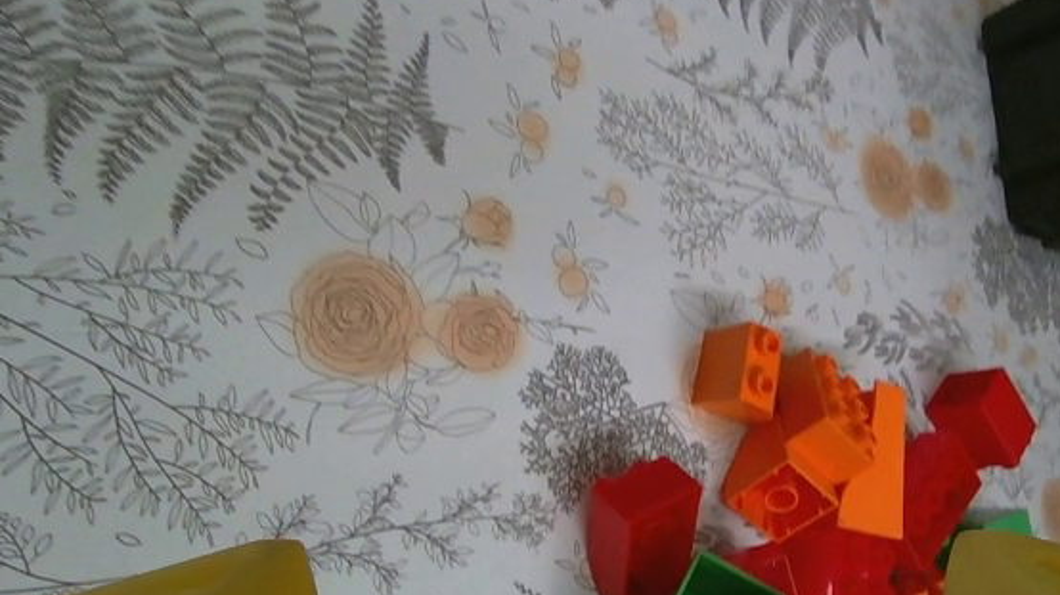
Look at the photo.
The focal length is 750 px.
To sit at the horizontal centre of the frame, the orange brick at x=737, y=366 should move left.
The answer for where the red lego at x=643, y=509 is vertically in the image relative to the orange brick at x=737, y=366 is down.
